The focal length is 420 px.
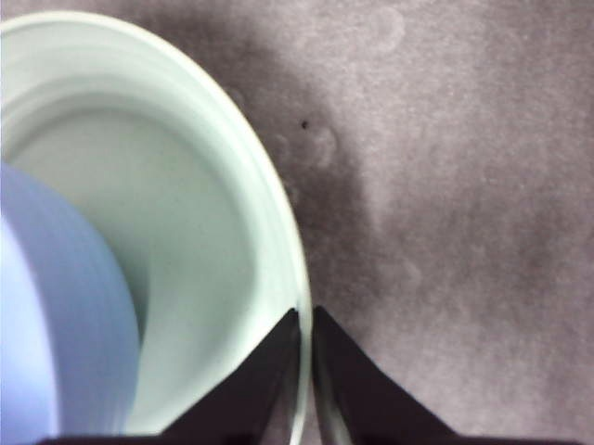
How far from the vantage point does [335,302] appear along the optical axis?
0.140 m

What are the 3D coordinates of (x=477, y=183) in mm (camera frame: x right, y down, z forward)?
(53, -12, 128)

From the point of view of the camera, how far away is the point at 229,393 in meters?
0.078

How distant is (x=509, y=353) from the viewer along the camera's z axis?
0.406 ft

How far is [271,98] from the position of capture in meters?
0.149

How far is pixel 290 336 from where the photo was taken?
102mm

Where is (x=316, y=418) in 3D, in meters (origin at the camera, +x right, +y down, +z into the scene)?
(0.004, 0.065, 0.138)

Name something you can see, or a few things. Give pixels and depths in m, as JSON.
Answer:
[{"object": "blue bowl", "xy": [55, 316], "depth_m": 0.099}, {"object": "green plate", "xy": [213, 232], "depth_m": 0.141}]

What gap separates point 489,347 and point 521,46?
0.297 ft

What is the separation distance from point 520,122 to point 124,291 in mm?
131

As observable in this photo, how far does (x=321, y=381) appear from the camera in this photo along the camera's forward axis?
0.102 meters

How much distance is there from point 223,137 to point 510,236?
94 millimetres

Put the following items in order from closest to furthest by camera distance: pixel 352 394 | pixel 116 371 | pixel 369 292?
pixel 352 394 → pixel 116 371 → pixel 369 292

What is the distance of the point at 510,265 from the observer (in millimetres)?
125

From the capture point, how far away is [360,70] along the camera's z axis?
140 millimetres

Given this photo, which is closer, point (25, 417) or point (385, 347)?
point (385, 347)

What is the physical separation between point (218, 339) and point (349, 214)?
2.39 inches

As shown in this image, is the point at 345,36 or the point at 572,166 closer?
the point at 572,166
